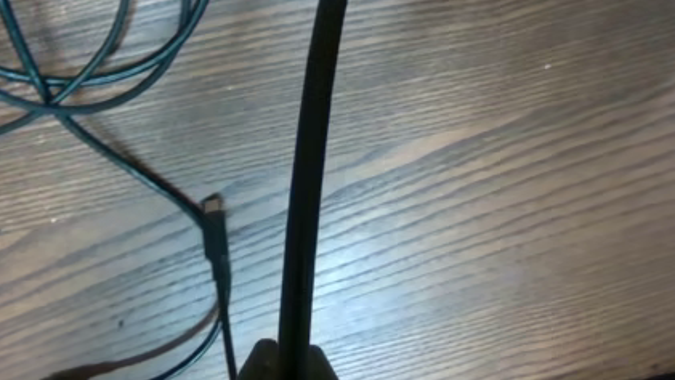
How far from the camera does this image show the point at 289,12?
0.236 metres

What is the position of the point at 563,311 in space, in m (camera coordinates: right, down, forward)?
(0.139, 0.075, 0.333)

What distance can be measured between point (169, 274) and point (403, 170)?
137mm

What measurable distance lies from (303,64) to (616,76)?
163 mm

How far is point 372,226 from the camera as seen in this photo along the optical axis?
0.286 m

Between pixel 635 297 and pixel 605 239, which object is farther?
pixel 635 297

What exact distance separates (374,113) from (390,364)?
0.522 ft

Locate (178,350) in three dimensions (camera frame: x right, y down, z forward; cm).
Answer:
(-9.1, 9.2, 29.3)

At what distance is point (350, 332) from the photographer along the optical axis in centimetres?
31.0

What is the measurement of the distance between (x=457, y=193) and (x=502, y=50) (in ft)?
0.252

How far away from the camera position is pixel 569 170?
0.969 feet

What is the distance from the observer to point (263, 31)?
237 mm

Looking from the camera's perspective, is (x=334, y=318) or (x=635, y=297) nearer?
(x=334, y=318)

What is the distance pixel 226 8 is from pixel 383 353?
216 mm

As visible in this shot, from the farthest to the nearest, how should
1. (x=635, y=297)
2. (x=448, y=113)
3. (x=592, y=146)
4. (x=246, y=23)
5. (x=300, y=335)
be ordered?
1. (x=635, y=297)
2. (x=592, y=146)
3. (x=448, y=113)
4. (x=246, y=23)
5. (x=300, y=335)

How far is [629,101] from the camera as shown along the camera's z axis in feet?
0.937

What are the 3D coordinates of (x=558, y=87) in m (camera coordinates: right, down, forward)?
(0.113, -0.053, 0.275)

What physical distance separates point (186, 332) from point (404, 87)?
179mm

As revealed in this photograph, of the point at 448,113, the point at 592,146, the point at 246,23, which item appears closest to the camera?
the point at 246,23

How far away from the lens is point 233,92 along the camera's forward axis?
245 millimetres

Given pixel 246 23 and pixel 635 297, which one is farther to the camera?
pixel 635 297

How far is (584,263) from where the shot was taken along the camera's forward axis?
32.1cm

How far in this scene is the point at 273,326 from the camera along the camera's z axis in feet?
0.978
